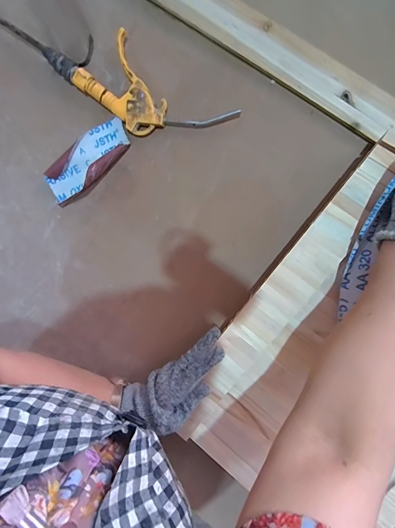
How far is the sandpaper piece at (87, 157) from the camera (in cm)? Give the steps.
Edges: (53, 193), (123, 125)
Real size ≈ 13.9 cm
Apparent size = √((123 - 53)² + (193 - 125)²) = 98 px
Focal length ≈ 300 px
Depth = focal length × real size / apparent size = 300 × 13.9 / 98 = 42.6 cm
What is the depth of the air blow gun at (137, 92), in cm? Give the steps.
Edges: (46, 52), (240, 112)
Real size ≈ 27.4 cm
Apparent size = √((240 - 46)² + (112 - 52)²) = 203 px
Depth = focal length × real size / apparent size = 300 × 27.4 / 203 = 40.5 cm
